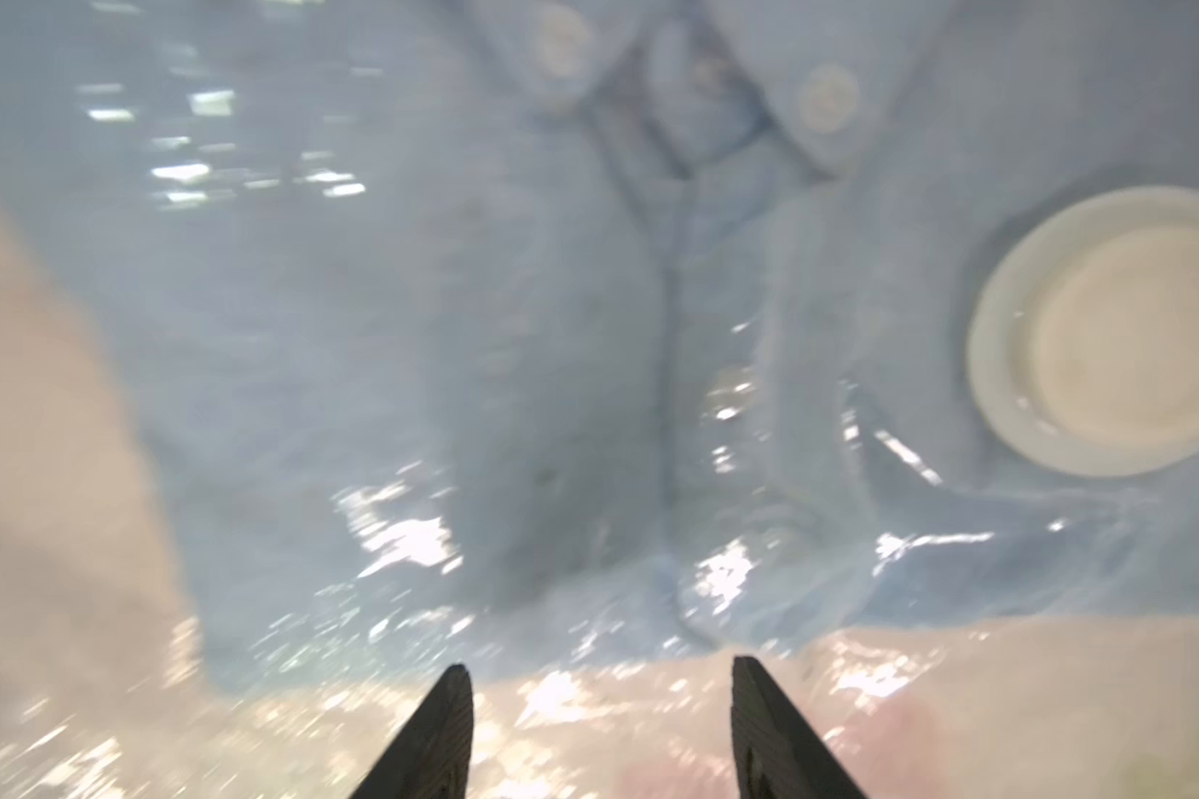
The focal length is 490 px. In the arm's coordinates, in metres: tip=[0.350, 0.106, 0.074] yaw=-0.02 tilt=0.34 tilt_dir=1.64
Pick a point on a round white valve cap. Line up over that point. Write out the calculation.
Round white valve cap: at (1128, 330)
Going straight down, the gripper lands at: (603, 581)
Offset right in the image: about 0.134 m
Offset up in the image: about 0.068 m
Image right, in the arm's axes = (cos(yaw), sin(yaw)) = (cos(-0.02), sin(-0.02)) = (1.000, -0.020)
Image up, in the arm's axes = (-sin(yaw), cos(yaw)) = (0.020, 1.000)
Move = offset right * image right + offset up * image up = 0.134 * (1.000, -0.020) + 0.068 * (0.020, 1.000) = (0.135, 0.065) m
Target = tip + move = (0.350, 0.106) + (0.135, 0.065) = (0.485, 0.171) m
Distance to move = sqrt(0.135^2 + 0.065^2) = 0.150 m
Lined up before the move (within 0.02 m)? 0.150 >= 0.02, so no
